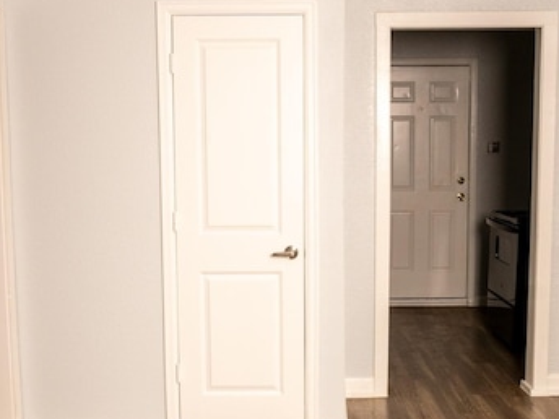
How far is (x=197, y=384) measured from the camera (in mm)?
3706

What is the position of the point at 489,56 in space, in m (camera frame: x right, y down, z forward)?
(1.76, -1.28, 6.44)

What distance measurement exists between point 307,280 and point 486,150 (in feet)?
11.2

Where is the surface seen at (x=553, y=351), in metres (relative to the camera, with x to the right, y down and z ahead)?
(1.54, 0.80, 4.27)

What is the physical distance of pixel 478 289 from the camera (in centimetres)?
659

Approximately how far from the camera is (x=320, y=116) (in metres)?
3.58

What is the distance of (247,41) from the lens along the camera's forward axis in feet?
11.7

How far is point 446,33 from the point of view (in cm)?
640

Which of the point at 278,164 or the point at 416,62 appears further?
the point at 416,62

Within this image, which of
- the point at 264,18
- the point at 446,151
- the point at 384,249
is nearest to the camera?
the point at 264,18

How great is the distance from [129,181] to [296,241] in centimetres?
83

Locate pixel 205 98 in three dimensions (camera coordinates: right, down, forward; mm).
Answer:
(-339, -512, 3579)

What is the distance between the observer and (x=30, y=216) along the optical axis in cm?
367

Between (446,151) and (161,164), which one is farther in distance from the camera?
(446,151)

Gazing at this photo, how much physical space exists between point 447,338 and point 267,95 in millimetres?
2802

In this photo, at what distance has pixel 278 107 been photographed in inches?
141

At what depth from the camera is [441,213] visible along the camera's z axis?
259 inches

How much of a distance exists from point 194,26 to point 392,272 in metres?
3.61

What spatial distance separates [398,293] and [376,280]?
2450 millimetres

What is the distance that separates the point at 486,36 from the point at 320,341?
3.77 meters

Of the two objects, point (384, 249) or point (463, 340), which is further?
point (463, 340)

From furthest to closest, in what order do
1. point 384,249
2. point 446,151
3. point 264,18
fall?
point 446,151 > point 384,249 > point 264,18

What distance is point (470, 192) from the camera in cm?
654
